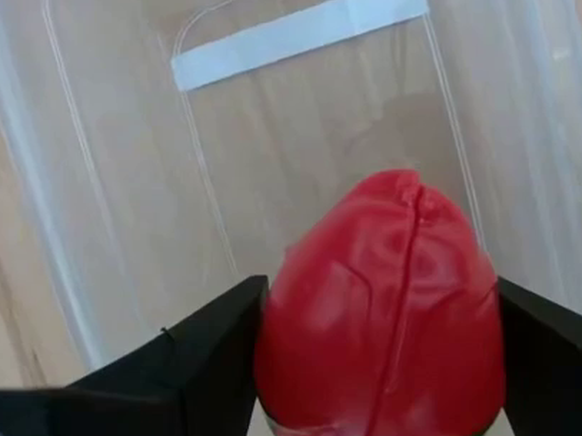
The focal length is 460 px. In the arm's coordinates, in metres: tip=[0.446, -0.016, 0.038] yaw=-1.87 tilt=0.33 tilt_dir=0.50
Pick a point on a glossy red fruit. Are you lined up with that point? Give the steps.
Glossy red fruit: pixel (378, 363)
Where the gripper would land: (369, 292)
Gap right in the image ≈ 0.007 m
Gap up in the image ≈ -0.001 m
Image right, in the arm's axes = (cos(yaw), sin(yaw)) = (cos(-1.87), sin(-1.87)) = (-0.295, -0.956)
Image up, in the arm's axes = (-sin(yaw), cos(yaw)) = (0.956, -0.295)
Move = gap right · image right + gap up · image up = 0.007 · (-0.295, -0.956) + (-0.001) · (0.956, -0.295) = (-0.003, -0.006) m
Goal = tip + move = (0.446, -0.016) + (-0.003, -0.006) = (0.443, -0.022) m
Length of the move = √((-0.003)² + (-0.006)²) = 0.007 m
Lined up (within 0.02 m)? 0.007 < 0.02, so yes
